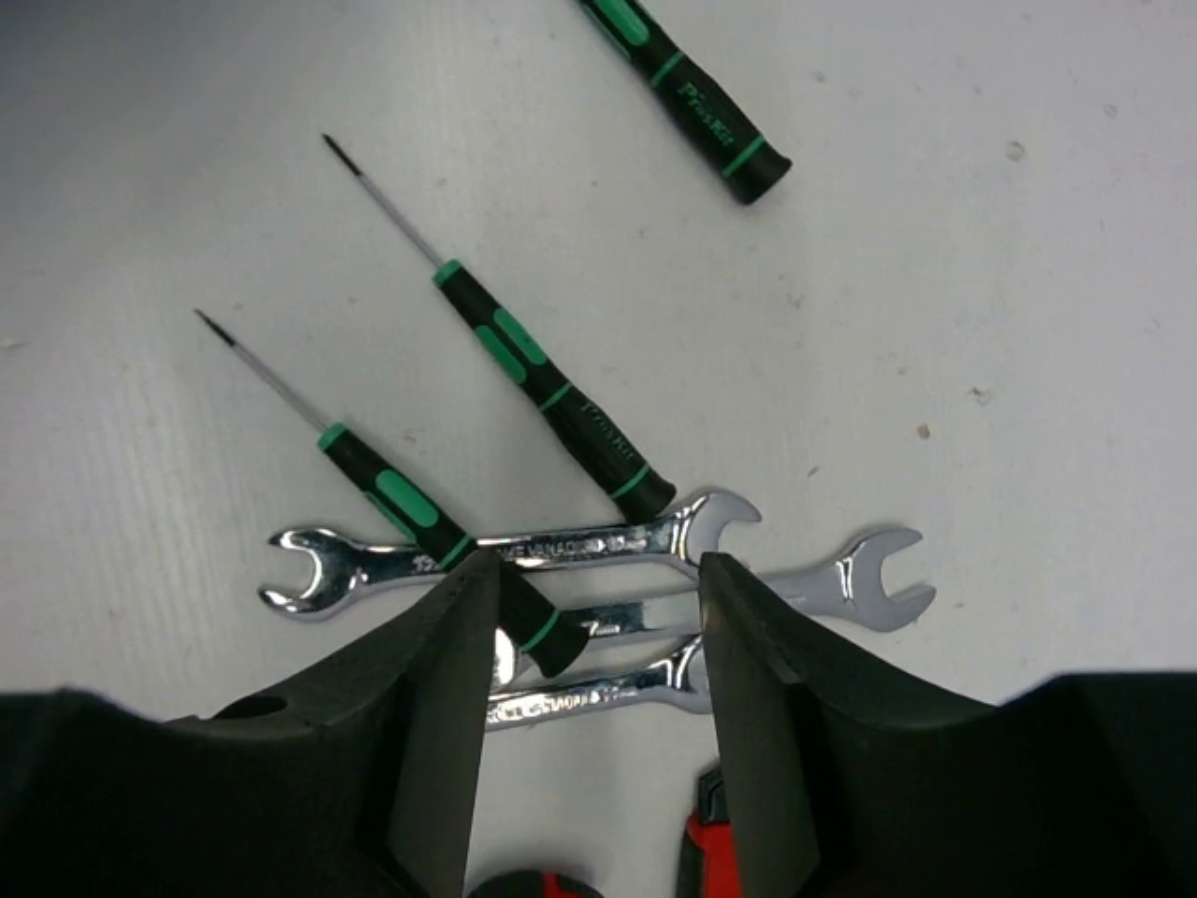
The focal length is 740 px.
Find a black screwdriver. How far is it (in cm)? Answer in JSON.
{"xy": [707, 116], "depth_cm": 22.2}
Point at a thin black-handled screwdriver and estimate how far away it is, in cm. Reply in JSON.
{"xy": [530, 618], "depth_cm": 21.8}
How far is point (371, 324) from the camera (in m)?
0.216
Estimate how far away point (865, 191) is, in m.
0.253
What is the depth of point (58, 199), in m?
0.193
